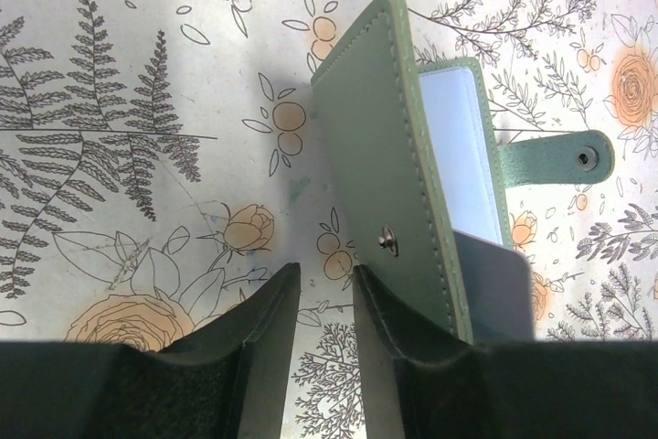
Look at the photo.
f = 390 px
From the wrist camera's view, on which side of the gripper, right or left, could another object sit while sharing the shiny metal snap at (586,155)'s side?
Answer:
Right
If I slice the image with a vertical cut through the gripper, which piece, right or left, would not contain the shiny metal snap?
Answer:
Left
